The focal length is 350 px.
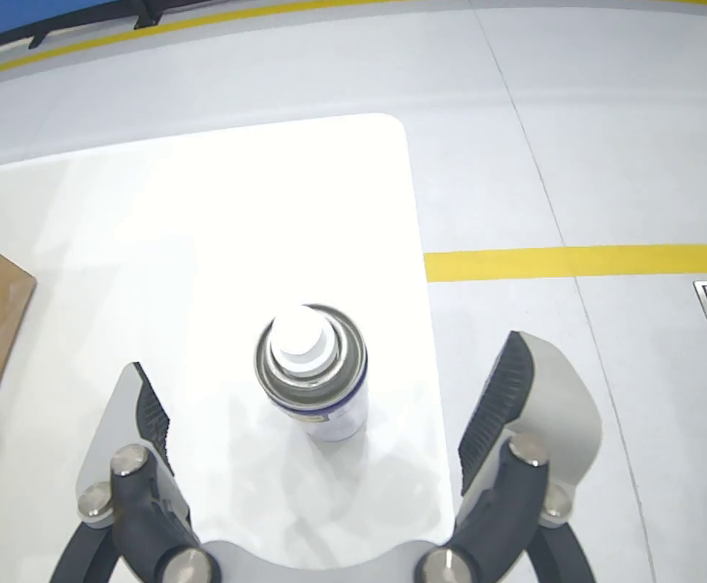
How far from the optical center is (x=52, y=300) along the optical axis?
0.26 meters

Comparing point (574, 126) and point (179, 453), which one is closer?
point (179, 453)

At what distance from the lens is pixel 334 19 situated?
166.3cm

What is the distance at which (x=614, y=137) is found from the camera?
123.4cm

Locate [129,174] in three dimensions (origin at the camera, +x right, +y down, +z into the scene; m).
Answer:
(-0.209, -0.107, 0.321)

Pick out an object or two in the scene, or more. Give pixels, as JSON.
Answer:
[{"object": "spray can", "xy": [324, 419]}]

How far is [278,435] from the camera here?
0.20m

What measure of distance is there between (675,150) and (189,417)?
1.64 m

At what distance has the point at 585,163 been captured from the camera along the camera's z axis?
117.9cm

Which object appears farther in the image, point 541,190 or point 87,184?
point 541,190

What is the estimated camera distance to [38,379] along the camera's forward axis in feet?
0.75

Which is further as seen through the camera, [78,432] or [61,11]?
[61,11]

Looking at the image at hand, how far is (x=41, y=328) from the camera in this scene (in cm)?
24.8

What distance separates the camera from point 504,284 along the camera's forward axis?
3.142 ft

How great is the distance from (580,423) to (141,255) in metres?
0.30

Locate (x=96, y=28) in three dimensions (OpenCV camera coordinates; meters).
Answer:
(-1.370, -1.406, 1.815)

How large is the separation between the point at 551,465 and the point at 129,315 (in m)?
0.27

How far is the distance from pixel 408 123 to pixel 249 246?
1.19 meters
